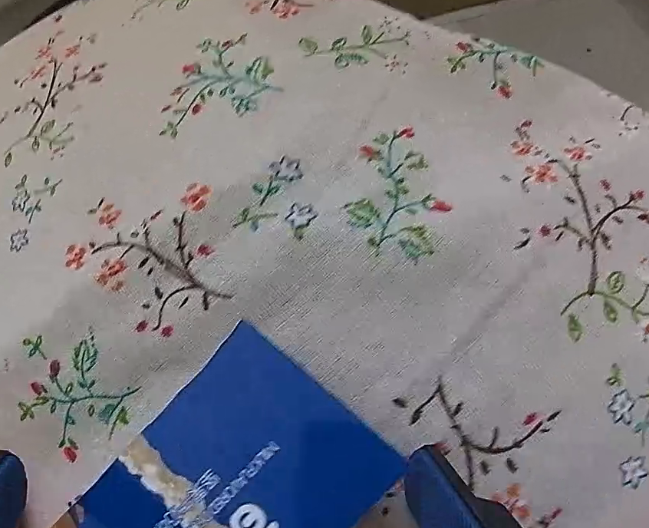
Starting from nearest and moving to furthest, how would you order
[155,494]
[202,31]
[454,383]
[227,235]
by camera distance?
[155,494]
[454,383]
[227,235]
[202,31]

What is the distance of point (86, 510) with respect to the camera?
99mm

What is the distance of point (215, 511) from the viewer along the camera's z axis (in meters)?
0.10

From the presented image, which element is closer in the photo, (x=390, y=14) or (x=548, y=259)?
(x=548, y=259)

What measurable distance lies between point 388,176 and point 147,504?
4.59 inches

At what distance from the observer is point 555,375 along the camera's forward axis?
0.385 ft

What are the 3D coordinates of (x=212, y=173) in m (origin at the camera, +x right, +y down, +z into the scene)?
(-0.036, -0.030, 0.152)

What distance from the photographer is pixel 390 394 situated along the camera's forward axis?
0.399ft

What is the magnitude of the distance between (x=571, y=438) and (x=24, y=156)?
22.0 cm

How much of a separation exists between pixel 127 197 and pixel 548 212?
0.14 metres

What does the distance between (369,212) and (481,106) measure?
0.216 feet

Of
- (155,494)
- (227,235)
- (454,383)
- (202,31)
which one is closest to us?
(155,494)

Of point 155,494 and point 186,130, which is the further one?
point 186,130

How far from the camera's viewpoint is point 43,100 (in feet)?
0.58

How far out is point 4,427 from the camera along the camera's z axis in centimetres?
12.4

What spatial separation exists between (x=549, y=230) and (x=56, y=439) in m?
0.17

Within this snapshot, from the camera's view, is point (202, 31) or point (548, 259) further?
point (202, 31)

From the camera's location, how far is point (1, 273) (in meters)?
0.14

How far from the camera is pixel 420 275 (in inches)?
5.21

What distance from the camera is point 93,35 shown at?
0.19 m

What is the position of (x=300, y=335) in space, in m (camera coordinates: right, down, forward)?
(-0.007, 0.020, 0.129)

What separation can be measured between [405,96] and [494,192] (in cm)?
4.9

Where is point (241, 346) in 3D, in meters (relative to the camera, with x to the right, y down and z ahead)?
(-0.020, 0.020, 0.114)
